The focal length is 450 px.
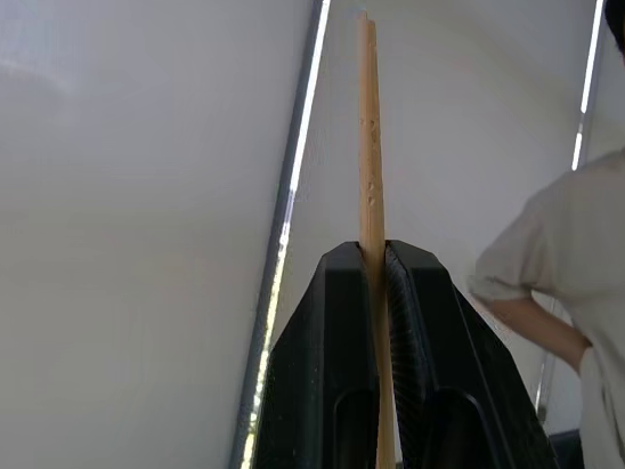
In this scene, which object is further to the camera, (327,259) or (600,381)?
(600,381)

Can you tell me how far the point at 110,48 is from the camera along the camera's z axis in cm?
66.5

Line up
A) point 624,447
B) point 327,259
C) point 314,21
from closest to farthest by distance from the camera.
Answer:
point 327,259 → point 624,447 → point 314,21

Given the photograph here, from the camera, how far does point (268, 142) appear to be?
0.875m

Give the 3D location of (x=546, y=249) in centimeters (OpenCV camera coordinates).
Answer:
(40.8, 2.6, 77.0)

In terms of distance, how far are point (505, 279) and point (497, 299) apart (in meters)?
0.044

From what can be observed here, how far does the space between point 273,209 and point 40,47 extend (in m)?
0.456

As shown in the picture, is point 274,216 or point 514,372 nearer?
point 514,372

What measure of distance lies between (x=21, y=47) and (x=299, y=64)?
475mm

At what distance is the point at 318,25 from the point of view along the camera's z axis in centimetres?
89.0

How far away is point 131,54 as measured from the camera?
68.6cm

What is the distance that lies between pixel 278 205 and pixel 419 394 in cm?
84.8

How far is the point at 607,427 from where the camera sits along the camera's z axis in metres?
0.709

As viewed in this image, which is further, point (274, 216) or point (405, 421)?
point (274, 216)

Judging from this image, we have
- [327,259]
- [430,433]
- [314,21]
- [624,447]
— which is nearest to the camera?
[430,433]

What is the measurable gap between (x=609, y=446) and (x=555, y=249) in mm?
323

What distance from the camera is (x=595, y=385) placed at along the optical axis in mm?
733

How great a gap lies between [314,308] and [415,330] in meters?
0.016

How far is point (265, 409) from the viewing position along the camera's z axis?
63mm

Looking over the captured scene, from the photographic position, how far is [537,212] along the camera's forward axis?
78.4cm

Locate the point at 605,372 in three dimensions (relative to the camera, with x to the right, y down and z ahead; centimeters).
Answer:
(47.8, 22.6, 72.0)

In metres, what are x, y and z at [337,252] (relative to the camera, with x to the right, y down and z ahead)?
(0.005, 0.004, 0.092)

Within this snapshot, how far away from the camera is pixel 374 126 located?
0.109 metres
